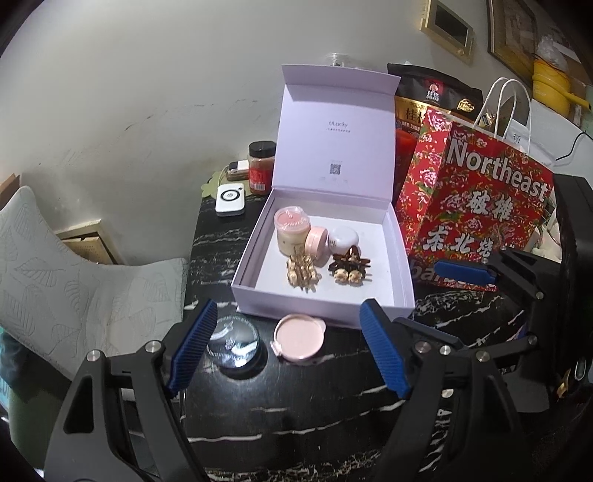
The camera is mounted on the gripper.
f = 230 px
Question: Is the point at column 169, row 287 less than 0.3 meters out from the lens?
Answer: nope

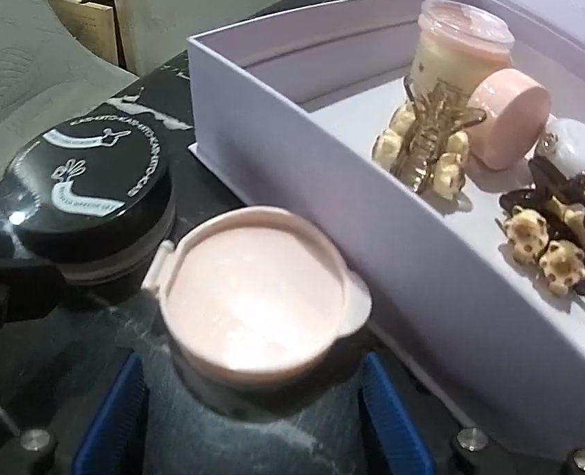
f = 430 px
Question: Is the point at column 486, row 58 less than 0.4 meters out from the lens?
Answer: yep

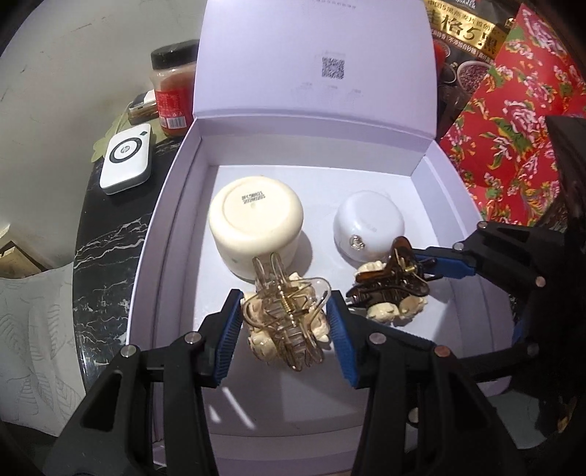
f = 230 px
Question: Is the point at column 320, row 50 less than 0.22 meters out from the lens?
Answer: yep

